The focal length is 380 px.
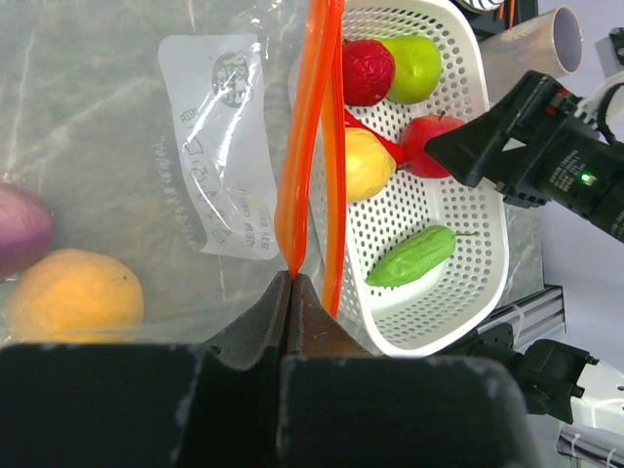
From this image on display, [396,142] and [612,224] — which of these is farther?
[396,142]

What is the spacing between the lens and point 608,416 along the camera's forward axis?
0.404 metres

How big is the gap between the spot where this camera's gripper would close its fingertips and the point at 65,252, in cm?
19.9

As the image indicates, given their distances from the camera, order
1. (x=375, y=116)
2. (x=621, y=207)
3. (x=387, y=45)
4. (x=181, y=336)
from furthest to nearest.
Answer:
1. (x=375, y=116)
2. (x=387, y=45)
3. (x=181, y=336)
4. (x=621, y=207)

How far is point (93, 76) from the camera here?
0.297m

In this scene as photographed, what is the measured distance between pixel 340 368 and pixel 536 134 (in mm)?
339

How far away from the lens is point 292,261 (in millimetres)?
141

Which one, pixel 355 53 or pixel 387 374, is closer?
pixel 387 374

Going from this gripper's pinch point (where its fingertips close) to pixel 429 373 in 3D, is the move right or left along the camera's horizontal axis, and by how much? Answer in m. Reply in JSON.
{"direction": "right", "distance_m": 0.016}

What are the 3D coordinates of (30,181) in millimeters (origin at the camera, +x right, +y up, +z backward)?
(-205, 40, -276)

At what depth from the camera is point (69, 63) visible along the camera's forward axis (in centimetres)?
28.9

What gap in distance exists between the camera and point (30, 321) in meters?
0.227

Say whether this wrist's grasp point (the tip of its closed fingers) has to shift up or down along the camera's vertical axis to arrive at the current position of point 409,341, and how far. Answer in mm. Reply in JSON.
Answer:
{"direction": "down", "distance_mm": 92}

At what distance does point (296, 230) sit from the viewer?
0.142m

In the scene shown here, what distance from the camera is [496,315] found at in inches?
24.01

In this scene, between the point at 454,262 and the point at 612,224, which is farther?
the point at 454,262

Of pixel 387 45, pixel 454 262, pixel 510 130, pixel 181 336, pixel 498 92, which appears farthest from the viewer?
pixel 498 92

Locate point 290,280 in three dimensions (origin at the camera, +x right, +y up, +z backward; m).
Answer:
(-0.007, -0.015, -0.134)

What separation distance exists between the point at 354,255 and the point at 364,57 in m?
0.196

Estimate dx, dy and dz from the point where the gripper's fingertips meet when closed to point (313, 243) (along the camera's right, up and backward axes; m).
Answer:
(0.009, 0.011, -0.255)

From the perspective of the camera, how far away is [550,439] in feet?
2.318

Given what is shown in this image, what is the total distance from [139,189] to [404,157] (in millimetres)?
280

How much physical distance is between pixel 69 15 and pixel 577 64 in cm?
58.8

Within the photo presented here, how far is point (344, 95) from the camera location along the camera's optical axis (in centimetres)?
38.9

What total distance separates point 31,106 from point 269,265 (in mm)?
232

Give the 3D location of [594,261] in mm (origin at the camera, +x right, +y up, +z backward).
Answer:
(503, -45, -669)

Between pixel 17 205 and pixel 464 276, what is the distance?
467mm
